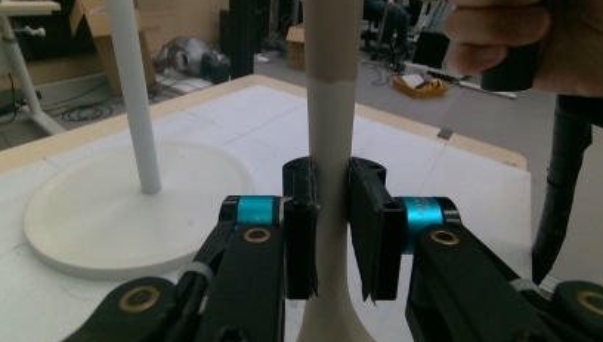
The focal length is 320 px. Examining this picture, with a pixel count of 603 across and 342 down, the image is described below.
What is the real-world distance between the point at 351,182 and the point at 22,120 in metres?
2.246

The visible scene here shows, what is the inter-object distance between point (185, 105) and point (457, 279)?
545 mm

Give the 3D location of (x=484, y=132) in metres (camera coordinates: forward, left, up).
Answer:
(2.189, -1.249, 0.263)

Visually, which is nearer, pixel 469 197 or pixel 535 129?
pixel 469 197

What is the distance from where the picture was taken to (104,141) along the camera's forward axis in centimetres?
41.8

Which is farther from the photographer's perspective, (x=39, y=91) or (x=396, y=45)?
(x=396, y=45)

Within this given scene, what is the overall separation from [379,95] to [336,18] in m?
2.694

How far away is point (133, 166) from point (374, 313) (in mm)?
292

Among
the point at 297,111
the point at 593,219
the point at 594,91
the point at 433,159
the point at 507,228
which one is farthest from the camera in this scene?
the point at 593,219

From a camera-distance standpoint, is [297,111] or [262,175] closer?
[262,175]

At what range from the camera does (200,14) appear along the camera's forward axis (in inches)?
112.45

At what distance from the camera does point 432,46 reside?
322.9 centimetres

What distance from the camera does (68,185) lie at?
320 millimetres

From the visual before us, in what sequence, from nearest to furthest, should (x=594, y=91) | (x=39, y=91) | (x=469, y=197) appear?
(x=594, y=91)
(x=469, y=197)
(x=39, y=91)

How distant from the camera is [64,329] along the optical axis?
8.39 inches

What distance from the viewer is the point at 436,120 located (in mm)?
2288

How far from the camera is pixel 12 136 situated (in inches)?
62.27

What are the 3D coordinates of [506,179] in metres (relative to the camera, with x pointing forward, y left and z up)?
(0.436, -0.279, -0.012)

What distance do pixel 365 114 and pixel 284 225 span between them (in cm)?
56.7

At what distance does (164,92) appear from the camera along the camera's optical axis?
219.8 centimetres

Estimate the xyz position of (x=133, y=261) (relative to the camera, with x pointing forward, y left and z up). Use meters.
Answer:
(0.251, 0.132, -0.071)

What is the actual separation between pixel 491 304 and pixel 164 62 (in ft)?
9.000

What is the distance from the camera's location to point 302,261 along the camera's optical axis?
0.075 m
